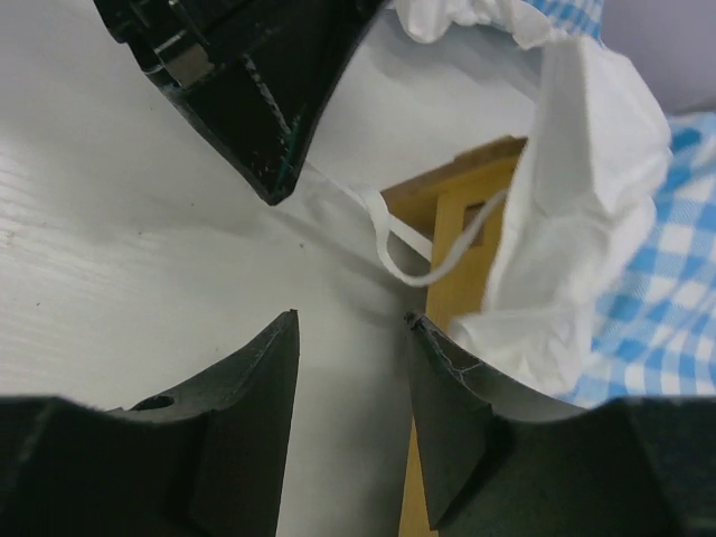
Prompt: How far back from the surface at (611, 229) is the surface at (79, 116) along the optical axis?
Response: 3.3 cm behind.

Prompt: Along the viewing direction, how far away is the ribbon at (384, 243)?
Response: Its depth is about 21.1 cm.

Prompt: ok so the surface at (529, 402) and the surface at (280, 463), which one is further away from the camera in this shot
Response: It would be the surface at (280, 463).

Prompt: Out of the surface at (487, 75) and the surface at (640, 300), which one is the farther away?
Response: That's the surface at (487, 75).

Prompt: The surface at (280, 463) from the ribbon at (384, 243), distance?
Response: Estimated: 12.6 cm.

